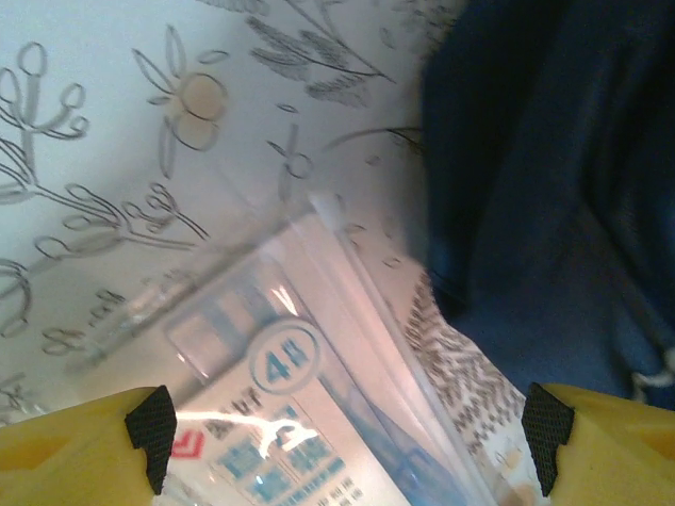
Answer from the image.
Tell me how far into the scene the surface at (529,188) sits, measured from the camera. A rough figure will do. It's about 10 centimetres away.
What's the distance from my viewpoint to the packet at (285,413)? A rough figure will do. Depth: 13 centimetres.
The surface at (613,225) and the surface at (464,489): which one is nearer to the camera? Going with the surface at (613,225).
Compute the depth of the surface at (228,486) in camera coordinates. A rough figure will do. Approximately 13 centimetres.
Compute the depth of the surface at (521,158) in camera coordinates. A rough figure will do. Maybe 10 centimetres.
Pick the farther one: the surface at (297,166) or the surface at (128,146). The surface at (297,166) sits farther back.
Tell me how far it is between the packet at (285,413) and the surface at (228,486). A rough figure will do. About 3 centimetres, straight-line.
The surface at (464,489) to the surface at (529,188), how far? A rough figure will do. Best guess: 16 centimetres.
